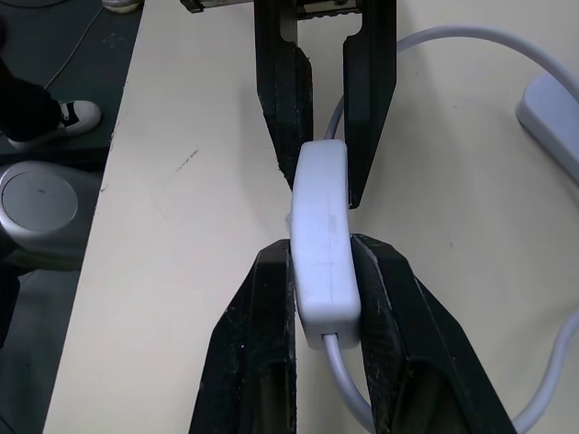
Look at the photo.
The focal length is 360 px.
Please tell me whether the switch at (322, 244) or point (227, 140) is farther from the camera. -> point (227, 140)
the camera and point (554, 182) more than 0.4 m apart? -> nope
